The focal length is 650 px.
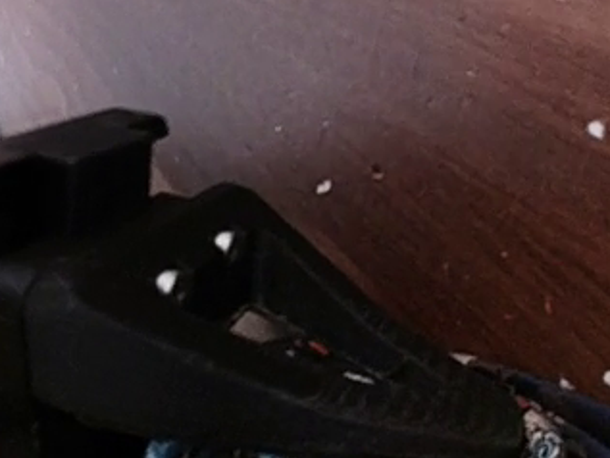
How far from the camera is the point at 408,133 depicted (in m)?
0.134

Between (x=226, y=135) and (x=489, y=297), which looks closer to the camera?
(x=489, y=297)

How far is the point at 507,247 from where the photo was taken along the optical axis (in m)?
0.116

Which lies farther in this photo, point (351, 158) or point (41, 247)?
point (351, 158)

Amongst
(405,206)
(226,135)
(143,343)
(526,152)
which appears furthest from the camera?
(226,135)

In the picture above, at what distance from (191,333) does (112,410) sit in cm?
1.7

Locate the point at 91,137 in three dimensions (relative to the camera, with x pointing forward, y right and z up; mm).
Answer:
(120, -41, 18)

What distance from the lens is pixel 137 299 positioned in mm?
97

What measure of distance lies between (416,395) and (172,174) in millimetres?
143

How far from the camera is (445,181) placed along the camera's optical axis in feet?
0.417

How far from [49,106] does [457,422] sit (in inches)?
12.39

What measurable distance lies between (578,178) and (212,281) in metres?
0.068

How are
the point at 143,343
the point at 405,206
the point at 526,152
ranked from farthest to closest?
the point at 405,206 → the point at 526,152 → the point at 143,343

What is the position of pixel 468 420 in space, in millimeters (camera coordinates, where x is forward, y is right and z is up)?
(100, 27, -31)

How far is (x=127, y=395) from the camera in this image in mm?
93

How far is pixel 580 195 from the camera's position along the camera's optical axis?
0.339 ft

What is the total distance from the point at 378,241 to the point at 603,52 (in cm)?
6.5

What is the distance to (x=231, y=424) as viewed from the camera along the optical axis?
0.305ft

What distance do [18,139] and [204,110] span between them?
9.5 centimetres

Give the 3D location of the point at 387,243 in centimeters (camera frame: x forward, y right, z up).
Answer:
(14.2, 1.8, -0.3)

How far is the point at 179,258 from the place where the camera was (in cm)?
11.6

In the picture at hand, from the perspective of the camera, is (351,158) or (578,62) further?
(351,158)

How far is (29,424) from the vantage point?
98 millimetres
